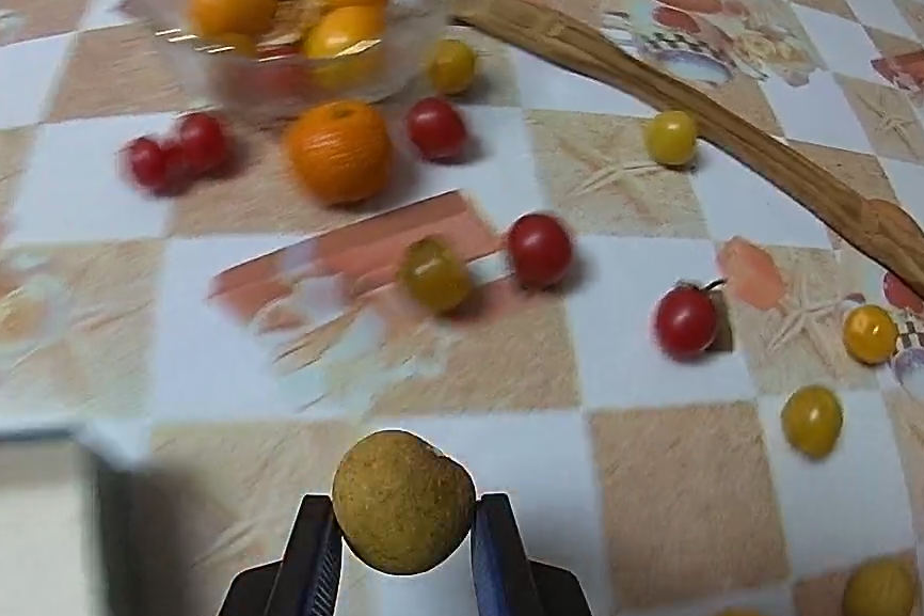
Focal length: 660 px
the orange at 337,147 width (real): 3.2 centimetres.
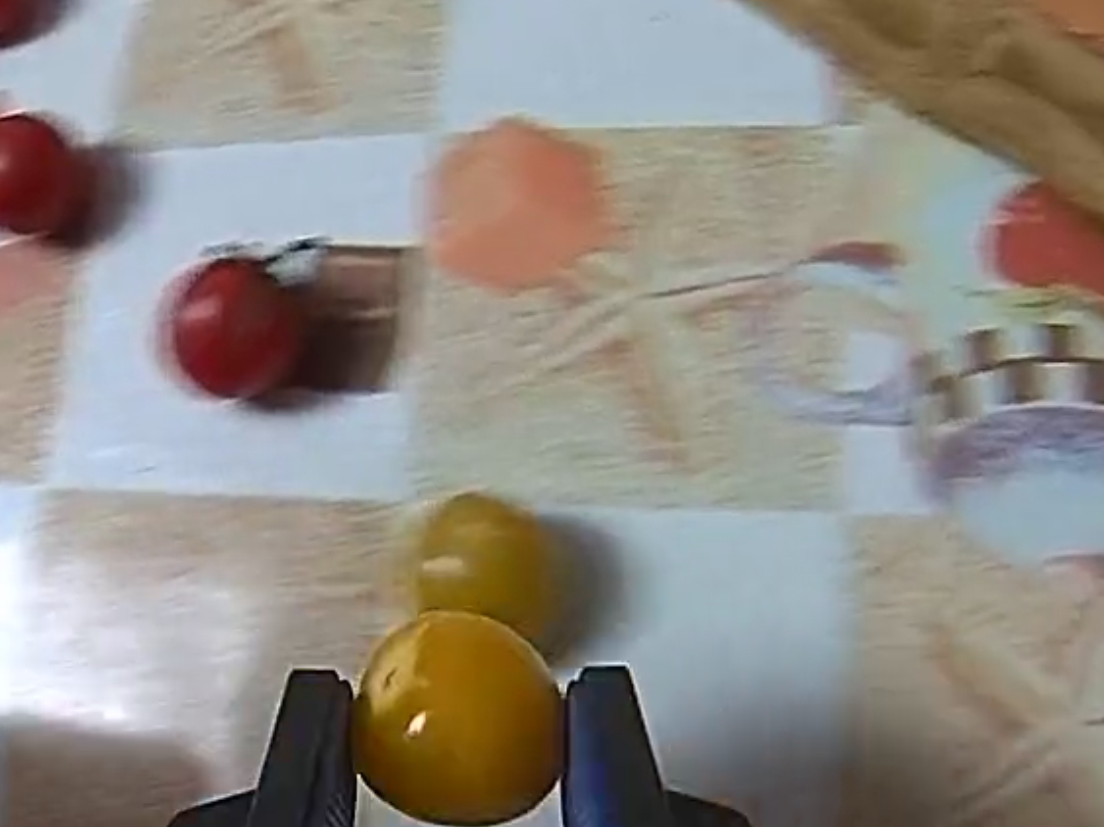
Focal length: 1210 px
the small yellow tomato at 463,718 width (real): 2.0 centimetres.
